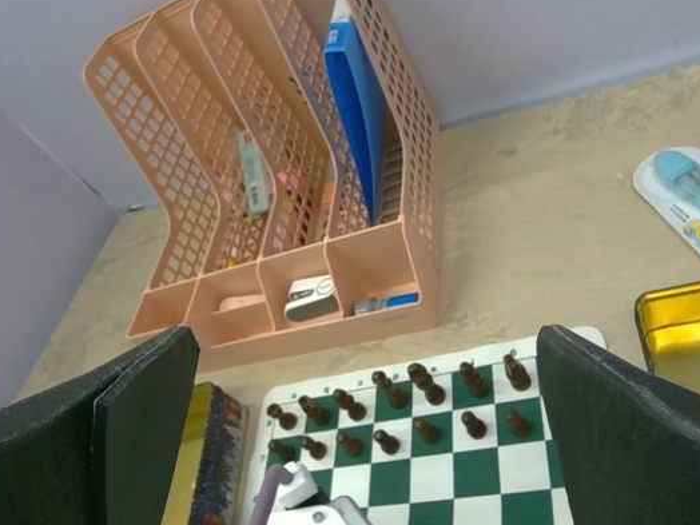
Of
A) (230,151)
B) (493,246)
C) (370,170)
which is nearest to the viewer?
(493,246)

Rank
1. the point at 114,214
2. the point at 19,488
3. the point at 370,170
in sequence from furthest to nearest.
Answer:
the point at 114,214 → the point at 370,170 → the point at 19,488

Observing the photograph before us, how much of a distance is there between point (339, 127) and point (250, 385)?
0.30 metres

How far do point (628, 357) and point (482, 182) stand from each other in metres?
0.27

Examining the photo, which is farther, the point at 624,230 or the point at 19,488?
the point at 624,230

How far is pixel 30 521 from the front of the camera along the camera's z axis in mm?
78

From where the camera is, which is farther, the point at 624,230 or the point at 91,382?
the point at 624,230

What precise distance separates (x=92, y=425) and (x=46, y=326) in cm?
94.0

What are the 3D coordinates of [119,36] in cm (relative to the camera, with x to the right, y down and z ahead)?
(-27.2, -26.7, 70.0)

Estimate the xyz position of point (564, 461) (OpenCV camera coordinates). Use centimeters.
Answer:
(4.8, 4.5, 12.8)

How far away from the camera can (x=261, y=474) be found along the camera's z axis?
0.54 metres

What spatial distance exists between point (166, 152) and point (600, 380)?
725 mm

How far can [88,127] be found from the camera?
3.007 ft

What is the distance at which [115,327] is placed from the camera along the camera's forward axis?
82.3cm

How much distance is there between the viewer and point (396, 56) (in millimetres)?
638

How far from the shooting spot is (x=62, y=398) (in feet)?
0.31

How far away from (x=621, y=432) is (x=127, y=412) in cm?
8.9

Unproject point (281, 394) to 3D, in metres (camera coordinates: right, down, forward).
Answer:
(-0.069, 0.134, 0.589)

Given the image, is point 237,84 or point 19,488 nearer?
point 19,488

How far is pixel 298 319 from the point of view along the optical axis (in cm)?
59.4

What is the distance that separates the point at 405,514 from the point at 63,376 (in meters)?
0.57

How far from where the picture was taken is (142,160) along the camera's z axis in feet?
2.34

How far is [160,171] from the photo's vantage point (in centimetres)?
73.6
